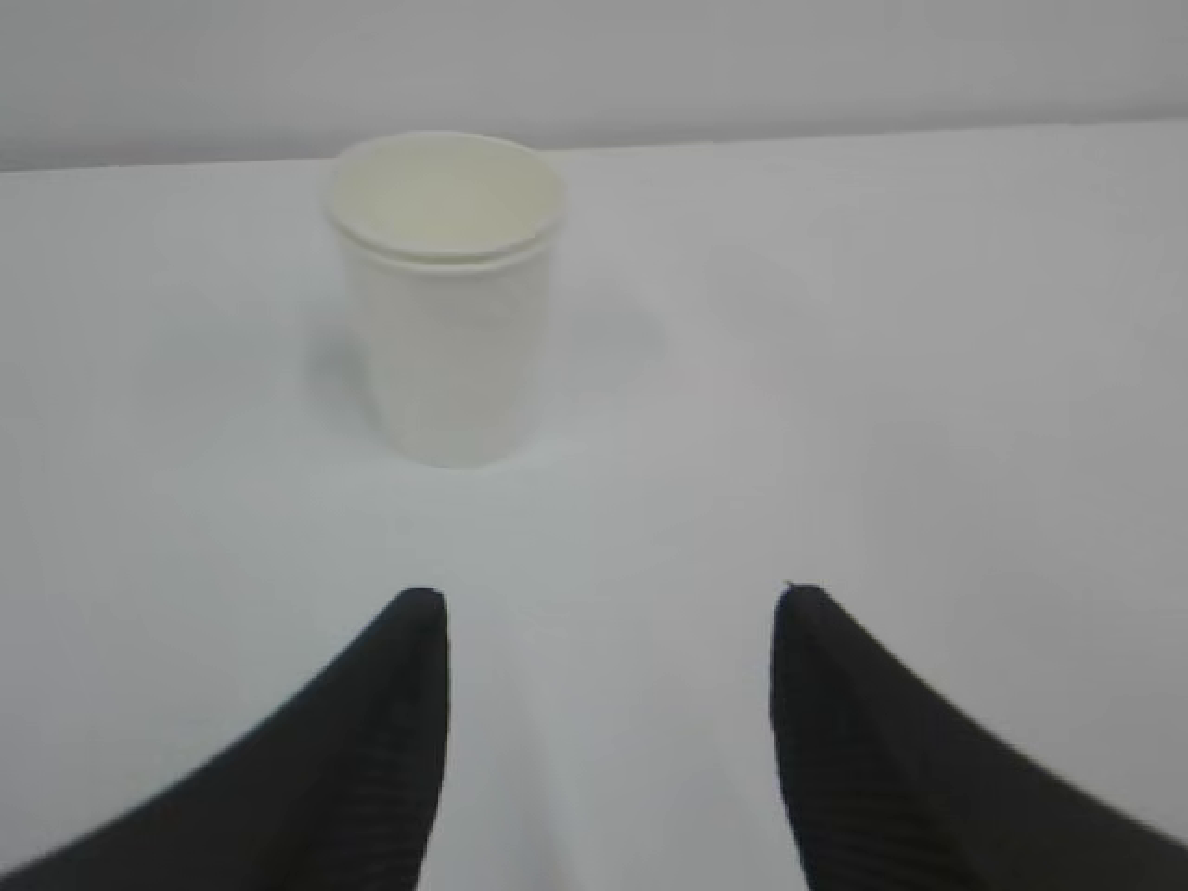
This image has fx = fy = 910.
Compared to 0.027 m, is the cup wider?
[A] No [B] Yes
B
Estimate depth: the cup.
[A] 0.18 m [B] 0.28 m
B
How long is the cup in actual size?
[A] 0.10 m [B] 0.01 m [C] 0.05 m [D] 0.02 m
A
